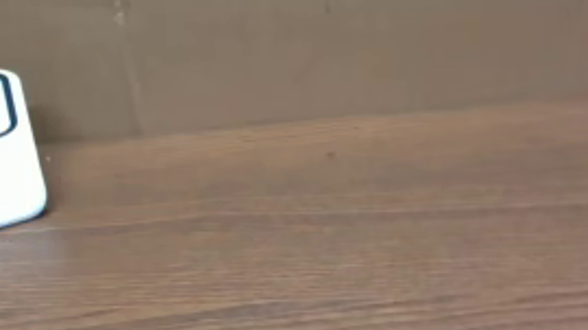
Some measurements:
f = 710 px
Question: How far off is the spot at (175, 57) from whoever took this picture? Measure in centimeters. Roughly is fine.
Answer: 62cm

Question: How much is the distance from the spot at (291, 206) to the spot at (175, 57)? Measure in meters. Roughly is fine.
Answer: 0.19m

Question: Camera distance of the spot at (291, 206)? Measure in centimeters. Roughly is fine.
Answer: 51cm

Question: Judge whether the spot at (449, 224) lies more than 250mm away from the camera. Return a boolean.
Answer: True

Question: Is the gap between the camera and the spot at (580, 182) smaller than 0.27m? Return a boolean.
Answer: False

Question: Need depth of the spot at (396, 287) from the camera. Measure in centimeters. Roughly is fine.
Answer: 42cm

